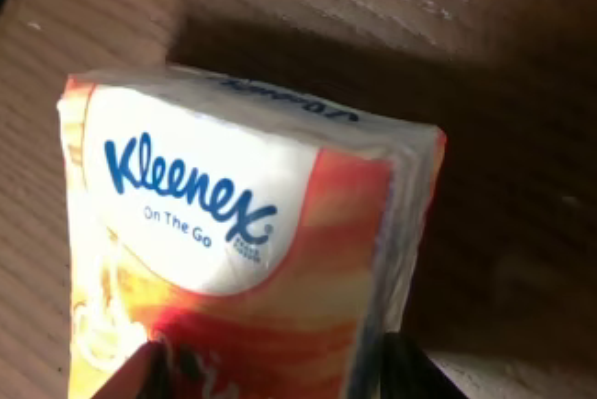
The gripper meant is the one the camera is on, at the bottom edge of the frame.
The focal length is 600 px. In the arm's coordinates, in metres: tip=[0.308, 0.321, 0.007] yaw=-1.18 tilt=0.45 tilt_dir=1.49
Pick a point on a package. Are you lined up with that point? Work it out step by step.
Package: pixel (250, 190)
Spot straight below the gripper: (261, 391)
Gap right in the picture ≈ 0.004 m
Gap up in the picture ≈ 0.036 m
Picture right, in the arm's axes = (cos(yaw), sin(yaw)) = (cos(-1.18), sin(-1.18)) = (0.381, -0.925)
Picture up, in the arm's axes = (-sin(yaw), cos(yaw)) = (0.925, 0.381)
Move = gap right · picture right + gap up · picture up = 0.004 · (0.381, -0.925) + 0.036 · (0.925, 0.381) = (0.035, 0.010) m
Target = tip + move = (0.308, 0.321) + (0.035, 0.010) = (0.343, 0.331) m
Distance to move = √(0.035² + 0.010²) = 0.036 m
Lined up (within 0.02 m)? 0.036 ≥ 0.02, so no
